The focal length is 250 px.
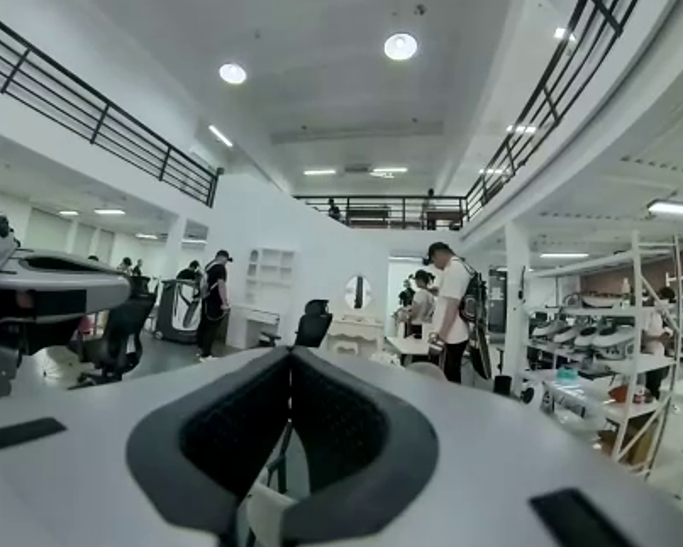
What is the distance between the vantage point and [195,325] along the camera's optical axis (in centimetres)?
400.1

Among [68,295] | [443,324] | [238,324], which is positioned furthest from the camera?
[238,324]

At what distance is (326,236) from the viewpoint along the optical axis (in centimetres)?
483.0

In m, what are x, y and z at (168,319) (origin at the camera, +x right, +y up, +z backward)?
(-2.874, -0.892, -3.774)

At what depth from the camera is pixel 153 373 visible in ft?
8.15

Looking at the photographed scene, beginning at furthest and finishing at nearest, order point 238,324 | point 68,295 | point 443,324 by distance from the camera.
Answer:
point 238,324
point 443,324
point 68,295

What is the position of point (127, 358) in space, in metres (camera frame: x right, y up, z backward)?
(-1.725, -0.801, -1.692)

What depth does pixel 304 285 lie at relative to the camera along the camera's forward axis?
4.79m

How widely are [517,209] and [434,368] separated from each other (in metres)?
2.71

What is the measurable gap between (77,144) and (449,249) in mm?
4840

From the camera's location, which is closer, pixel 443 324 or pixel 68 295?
pixel 68 295

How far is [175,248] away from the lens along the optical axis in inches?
176.59

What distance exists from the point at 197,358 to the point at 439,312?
3329 mm

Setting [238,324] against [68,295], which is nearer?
[68,295]

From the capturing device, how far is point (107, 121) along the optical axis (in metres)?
2.59

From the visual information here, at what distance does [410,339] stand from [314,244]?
258.4cm

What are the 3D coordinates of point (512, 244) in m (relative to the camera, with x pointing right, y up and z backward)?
(2.533, 0.332, -3.521)

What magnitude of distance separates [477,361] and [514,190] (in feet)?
7.67

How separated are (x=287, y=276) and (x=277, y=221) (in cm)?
116.3

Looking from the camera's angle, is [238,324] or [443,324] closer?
[443,324]

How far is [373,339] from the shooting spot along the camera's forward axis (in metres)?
4.38

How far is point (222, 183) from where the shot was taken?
5.32 metres

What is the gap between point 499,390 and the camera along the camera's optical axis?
3.13 m
